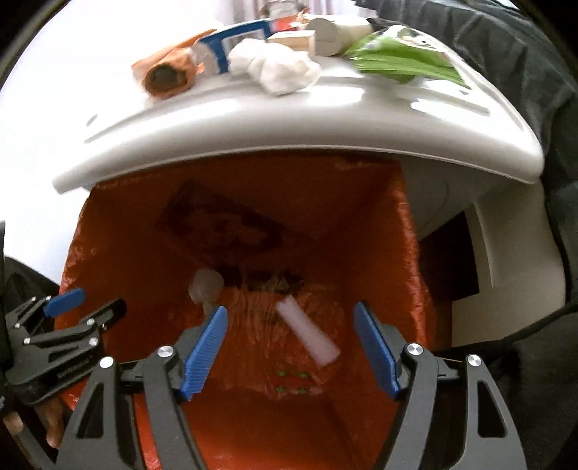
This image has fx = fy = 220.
estimated depth of the spot at [325, 296]: 15 inches
the spot at [395, 268] depth estimate: 6 inches
closer one (the spot at [406, 124], the spot at [388, 203]): The spot at [406, 124]
direct distance the spot at [388, 203]–the spot at [306, 367]: 13 inches
far object the spot at [421, 418] vs the spot at [306, 367]: The spot at [306, 367]
the spot at [201, 373] camera depth: 3 inches
